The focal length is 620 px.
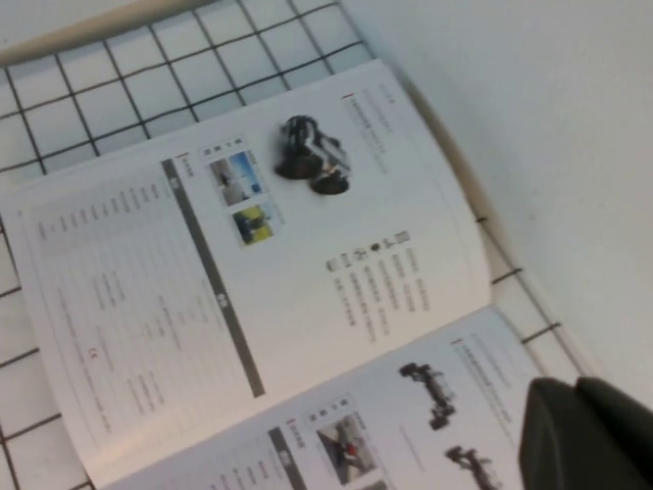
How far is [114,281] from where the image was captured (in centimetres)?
40.0

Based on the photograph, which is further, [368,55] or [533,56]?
[368,55]

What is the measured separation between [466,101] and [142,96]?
0.835 feet

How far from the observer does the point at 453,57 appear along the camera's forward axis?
1.295 ft

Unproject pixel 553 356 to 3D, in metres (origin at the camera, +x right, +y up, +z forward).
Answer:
(0.163, -0.070, 0.443)

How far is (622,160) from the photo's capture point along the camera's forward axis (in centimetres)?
31.7

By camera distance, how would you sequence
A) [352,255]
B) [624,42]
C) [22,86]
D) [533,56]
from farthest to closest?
[22,86] > [352,255] > [533,56] > [624,42]

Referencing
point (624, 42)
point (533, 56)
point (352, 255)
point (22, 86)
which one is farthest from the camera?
point (22, 86)

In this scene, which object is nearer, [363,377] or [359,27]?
[363,377]

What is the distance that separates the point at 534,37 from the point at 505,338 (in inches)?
8.26

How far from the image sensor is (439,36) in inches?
15.61

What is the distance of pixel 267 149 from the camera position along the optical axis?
442mm

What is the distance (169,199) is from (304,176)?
9.4 centimetres

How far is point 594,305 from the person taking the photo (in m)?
0.409

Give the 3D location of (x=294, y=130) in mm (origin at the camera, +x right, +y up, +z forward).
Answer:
(-22, 93, 449)

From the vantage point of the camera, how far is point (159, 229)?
0.415m

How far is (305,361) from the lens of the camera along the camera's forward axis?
0.412 m

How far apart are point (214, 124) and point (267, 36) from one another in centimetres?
11.8

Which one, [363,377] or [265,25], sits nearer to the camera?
[363,377]

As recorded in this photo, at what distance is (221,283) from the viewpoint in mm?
402

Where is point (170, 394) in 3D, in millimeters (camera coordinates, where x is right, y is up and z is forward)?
(-96, -85, 387)

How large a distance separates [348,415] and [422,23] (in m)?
0.262

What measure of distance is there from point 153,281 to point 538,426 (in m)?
0.328
